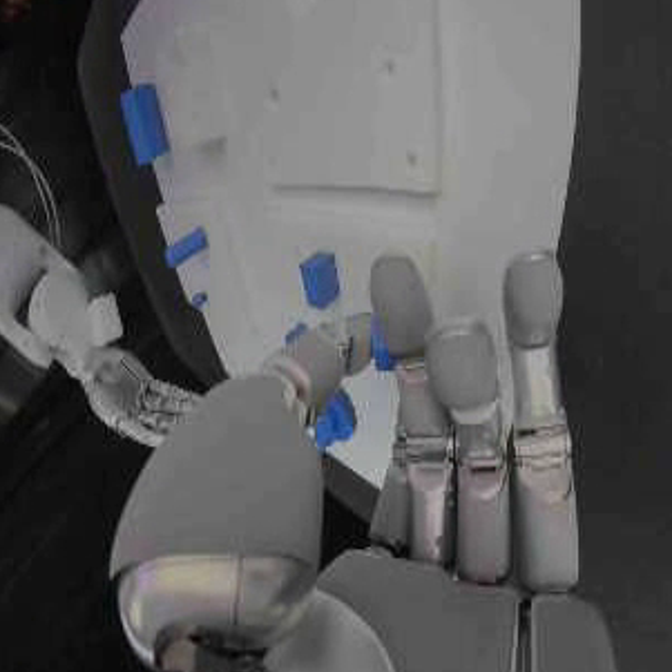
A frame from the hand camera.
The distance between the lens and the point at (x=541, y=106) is 3.0 inches.
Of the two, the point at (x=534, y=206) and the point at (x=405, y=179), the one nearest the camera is the point at (x=534, y=206).
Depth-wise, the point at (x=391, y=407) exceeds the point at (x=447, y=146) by 3.9 inches.
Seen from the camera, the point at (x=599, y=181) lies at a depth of 3.0 inches.
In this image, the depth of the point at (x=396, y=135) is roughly 4.4 inches.
